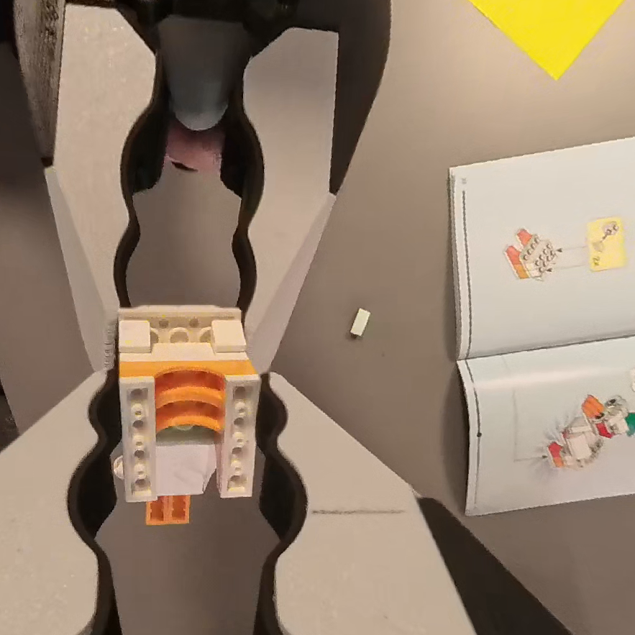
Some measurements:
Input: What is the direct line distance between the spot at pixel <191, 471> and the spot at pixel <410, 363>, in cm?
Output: 30.4 cm.
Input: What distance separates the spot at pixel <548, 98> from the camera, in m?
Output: 0.444 m.
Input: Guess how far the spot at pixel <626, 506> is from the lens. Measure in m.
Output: 0.472 m.
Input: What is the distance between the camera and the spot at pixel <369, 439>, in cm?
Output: 43.6 cm.
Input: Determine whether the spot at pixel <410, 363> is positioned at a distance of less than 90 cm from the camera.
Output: Yes.
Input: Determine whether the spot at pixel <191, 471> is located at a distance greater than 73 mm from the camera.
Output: Yes.
